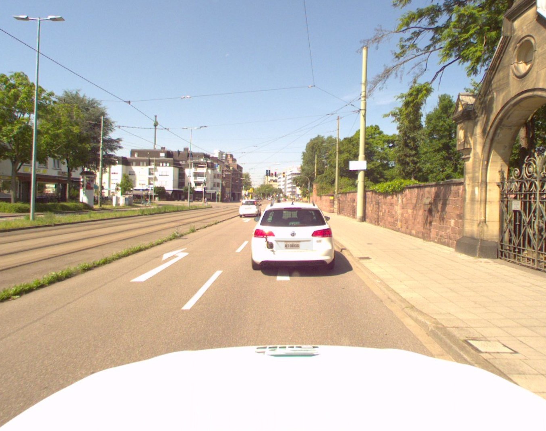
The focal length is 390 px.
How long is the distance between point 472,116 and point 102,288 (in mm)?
9338

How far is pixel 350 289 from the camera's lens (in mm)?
6491

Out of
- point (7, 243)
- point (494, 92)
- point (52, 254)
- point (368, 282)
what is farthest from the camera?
point (7, 243)

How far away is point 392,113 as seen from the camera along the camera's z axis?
10.9 meters

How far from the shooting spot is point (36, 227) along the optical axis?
1785cm

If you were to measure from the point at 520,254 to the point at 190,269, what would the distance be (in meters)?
8.35

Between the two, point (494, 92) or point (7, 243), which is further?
point (7, 243)

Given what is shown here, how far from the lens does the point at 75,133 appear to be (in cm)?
3452

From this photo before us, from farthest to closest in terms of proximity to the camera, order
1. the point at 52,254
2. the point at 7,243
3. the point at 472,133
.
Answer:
the point at 7,243
the point at 52,254
the point at 472,133

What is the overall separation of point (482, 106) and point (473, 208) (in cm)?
255

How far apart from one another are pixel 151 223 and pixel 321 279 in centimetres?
1699

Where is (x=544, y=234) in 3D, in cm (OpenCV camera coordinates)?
(495, 33, 704)

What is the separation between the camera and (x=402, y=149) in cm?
3335

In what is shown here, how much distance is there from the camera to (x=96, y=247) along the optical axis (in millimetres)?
11975

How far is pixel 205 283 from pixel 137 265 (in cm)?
268

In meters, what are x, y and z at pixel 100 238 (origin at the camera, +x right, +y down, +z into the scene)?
(-6.21, 0.79, 14.31)

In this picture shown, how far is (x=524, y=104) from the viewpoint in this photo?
25.0 ft

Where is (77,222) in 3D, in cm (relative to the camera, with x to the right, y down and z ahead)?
(-1057, 35, 2139)

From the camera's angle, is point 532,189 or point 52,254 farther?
point 52,254

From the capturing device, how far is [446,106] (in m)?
10.8

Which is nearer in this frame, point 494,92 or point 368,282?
point 368,282

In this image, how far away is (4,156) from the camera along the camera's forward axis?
32812 millimetres

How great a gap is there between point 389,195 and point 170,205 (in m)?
28.6
